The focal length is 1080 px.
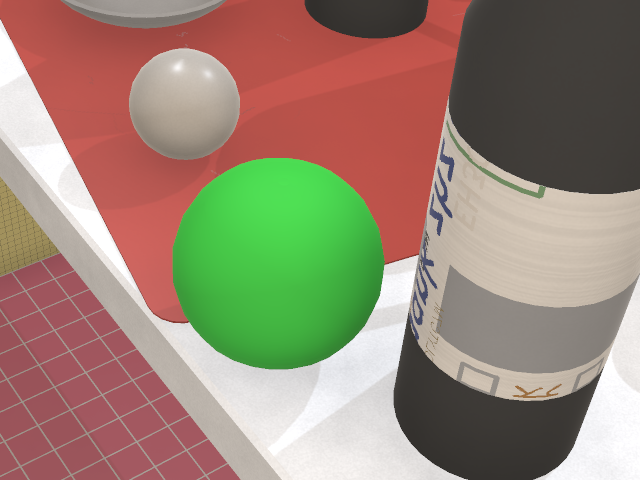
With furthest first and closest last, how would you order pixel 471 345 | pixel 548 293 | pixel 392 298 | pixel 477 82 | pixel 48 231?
pixel 48 231
pixel 392 298
pixel 471 345
pixel 548 293
pixel 477 82

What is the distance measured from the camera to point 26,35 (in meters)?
0.487

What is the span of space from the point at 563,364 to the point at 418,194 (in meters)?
0.145

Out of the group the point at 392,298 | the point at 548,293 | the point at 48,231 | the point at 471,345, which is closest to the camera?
the point at 548,293

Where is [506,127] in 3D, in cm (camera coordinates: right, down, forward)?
(4.3, -2.6, 24.8)

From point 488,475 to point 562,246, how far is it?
9.4 cm

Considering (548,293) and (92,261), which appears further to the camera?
(92,261)

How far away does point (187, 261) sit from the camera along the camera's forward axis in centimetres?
32.2

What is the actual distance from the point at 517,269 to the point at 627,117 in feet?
0.167

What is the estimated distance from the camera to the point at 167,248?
39.2 centimetres

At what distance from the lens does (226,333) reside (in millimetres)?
320

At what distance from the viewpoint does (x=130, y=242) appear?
0.393 meters

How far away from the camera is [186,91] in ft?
1.313

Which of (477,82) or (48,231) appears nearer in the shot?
(477,82)

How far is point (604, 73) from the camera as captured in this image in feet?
0.761

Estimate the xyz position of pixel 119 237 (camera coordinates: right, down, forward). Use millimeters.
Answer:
(-73, -1, 395)

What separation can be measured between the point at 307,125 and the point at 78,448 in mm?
786

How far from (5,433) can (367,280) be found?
0.923 m

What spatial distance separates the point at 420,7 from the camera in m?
0.510

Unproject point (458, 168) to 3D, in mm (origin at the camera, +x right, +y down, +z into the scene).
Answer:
(34, -18, 268)

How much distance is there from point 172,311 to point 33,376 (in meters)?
0.897

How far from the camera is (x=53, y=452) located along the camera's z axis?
1142 millimetres

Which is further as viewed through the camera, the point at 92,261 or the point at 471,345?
the point at 92,261
